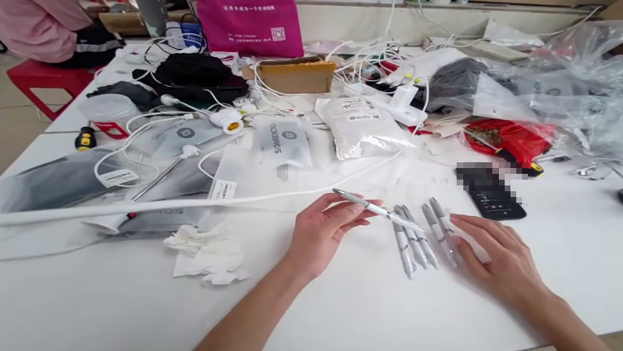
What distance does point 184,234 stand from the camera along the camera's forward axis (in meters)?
0.37

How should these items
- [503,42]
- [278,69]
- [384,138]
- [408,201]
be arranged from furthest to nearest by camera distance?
1. [503,42]
2. [278,69]
3. [384,138]
4. [408,201]

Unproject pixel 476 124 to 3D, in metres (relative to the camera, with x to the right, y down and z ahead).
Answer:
(0.397, -0.162, 0.585)

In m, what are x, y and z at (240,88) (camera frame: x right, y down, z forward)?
(-0.168, -0.282, 0.690)

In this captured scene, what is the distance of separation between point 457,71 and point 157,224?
73.4 cm

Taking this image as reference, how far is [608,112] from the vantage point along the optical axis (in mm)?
484

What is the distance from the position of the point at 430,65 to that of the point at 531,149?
41.4 centimetres

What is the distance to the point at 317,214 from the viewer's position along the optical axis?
0.35 meters

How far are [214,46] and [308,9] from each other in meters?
0.34

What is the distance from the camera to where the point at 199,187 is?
46.5 centimetres

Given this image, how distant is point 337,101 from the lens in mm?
632

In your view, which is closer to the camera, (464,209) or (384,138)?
(464,209)

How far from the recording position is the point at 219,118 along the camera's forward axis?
58.3 cm

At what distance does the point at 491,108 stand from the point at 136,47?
1.04 m

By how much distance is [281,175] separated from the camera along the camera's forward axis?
1.641 feet

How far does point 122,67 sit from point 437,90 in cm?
88.6

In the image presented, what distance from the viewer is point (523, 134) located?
1.641 ft

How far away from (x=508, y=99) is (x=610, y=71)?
27.6cm

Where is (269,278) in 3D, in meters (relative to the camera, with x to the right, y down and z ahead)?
(-0.049, 0.165, 0.310)

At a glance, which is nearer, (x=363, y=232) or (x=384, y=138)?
(x=363, y=232)

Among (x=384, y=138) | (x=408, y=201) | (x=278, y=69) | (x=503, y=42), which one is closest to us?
(x=408, y=201)

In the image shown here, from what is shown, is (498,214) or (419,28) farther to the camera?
(419,28)

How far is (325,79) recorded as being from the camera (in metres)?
0.70
